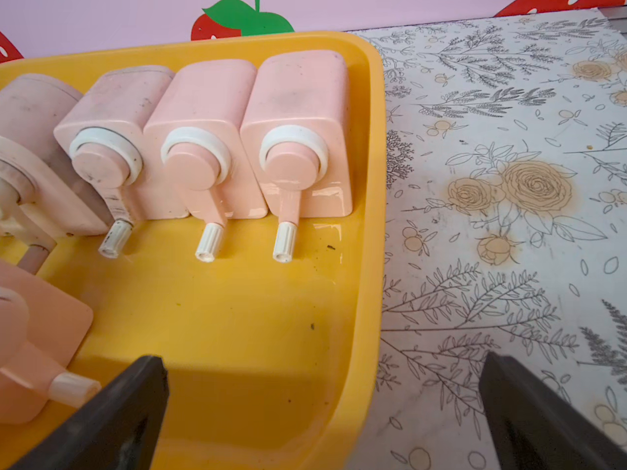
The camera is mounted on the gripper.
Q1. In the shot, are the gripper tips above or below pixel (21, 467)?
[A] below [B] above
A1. B

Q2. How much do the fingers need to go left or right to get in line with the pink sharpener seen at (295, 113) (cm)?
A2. 1.4 cm left

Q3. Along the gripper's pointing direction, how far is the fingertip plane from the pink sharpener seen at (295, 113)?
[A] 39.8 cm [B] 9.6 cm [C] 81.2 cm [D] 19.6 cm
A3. B

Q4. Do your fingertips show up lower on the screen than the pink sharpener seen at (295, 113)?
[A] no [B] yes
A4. B

